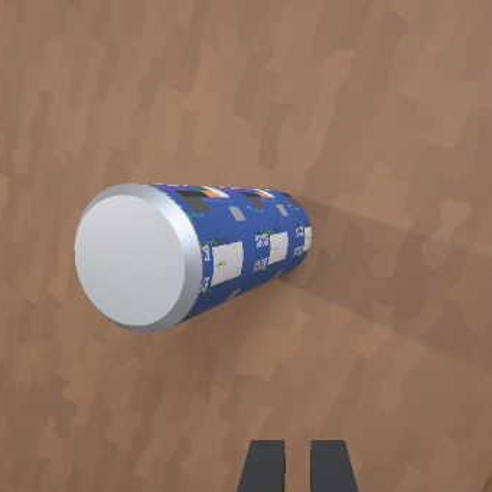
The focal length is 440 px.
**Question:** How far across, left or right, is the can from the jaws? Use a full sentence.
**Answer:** Measured left/right from the fingertips, the can sits 3.7 centimetres to the left.

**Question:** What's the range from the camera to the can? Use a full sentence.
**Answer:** The z-distance from the camera to the can is 14.3 centimetres.

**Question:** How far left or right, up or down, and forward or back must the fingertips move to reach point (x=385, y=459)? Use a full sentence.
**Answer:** For the jaws to reach point (x=385, y=459), they need to travel 5.4 centimetres to the right, 14.0 centimetres down and 13.4 centimetres forward.

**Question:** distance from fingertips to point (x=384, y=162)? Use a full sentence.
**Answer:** Distance from the claw tips to point (x=384, y=162) is estimated at 18.8 centimetres.

